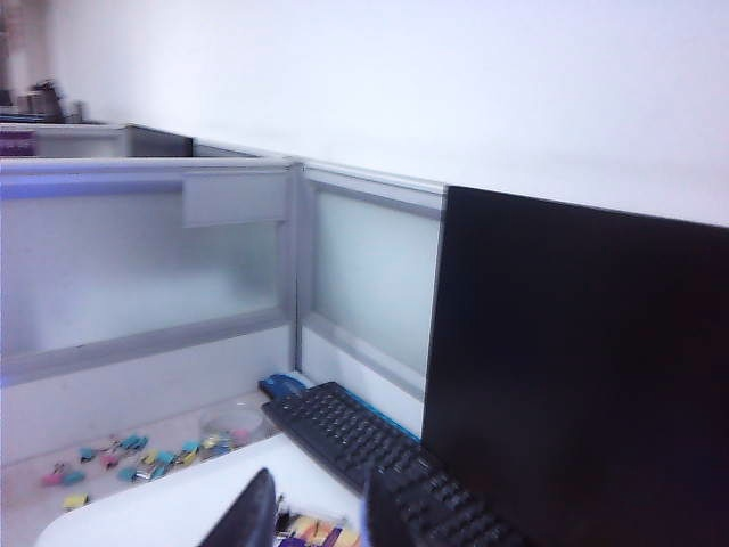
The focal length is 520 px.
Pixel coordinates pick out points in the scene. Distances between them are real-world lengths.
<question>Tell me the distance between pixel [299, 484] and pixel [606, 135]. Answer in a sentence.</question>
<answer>Between pixel [299, 484] and pixel [606, 135], the distance is 558 mm.</answer>
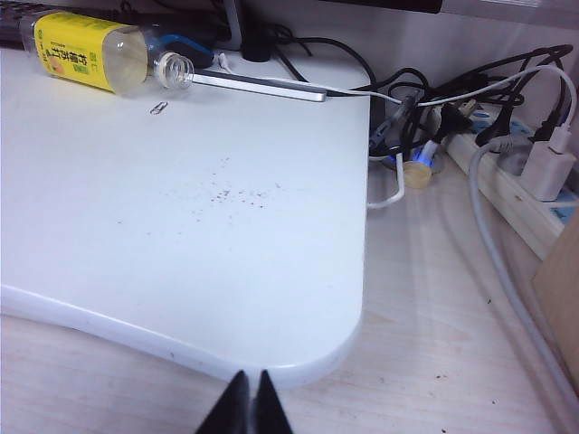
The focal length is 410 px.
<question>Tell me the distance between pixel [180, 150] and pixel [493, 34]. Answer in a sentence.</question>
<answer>Between pixel [180, 150] and pixel [493, 34], the distance is 417 mm.</answer>
